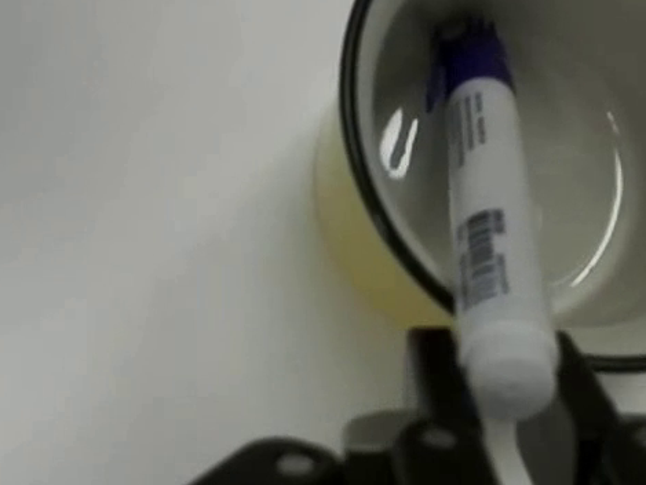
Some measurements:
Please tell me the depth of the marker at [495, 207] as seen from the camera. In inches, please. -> 6.8 inches or so.
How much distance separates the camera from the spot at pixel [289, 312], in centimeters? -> I'd estimate 25.4 centimeters.
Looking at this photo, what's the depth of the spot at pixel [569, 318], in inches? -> The depth is 9.6 inches.
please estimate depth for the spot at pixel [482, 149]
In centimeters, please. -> It's 18.9 centimeters away.
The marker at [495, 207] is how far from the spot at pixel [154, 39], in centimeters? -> Best guess: 12.0 centimeters.
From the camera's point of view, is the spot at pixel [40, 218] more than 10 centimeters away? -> yep
